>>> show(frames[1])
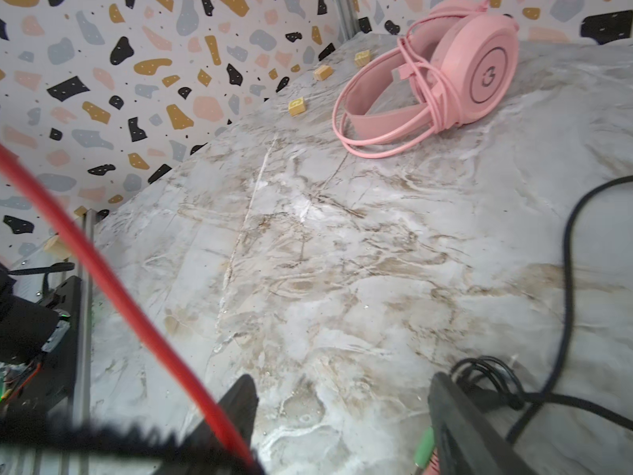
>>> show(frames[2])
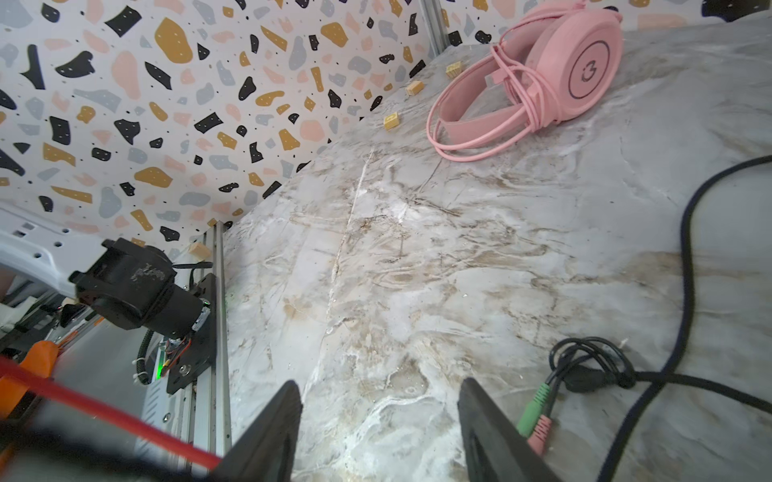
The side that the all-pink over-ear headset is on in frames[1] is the right.
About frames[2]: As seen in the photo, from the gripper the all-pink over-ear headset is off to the right.
